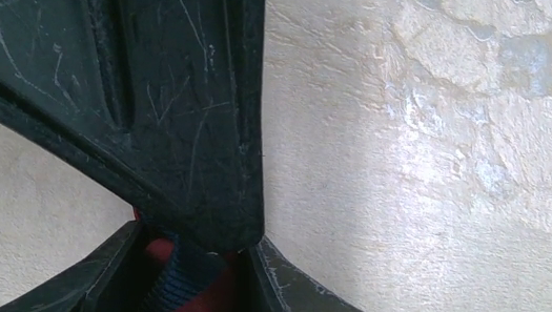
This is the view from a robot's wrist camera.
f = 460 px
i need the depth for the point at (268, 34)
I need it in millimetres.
174 mm
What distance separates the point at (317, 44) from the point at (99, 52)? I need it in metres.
0.113 m
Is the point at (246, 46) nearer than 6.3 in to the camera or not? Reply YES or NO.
YES
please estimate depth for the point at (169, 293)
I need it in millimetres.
117 mm
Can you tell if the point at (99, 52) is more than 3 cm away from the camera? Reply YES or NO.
YES
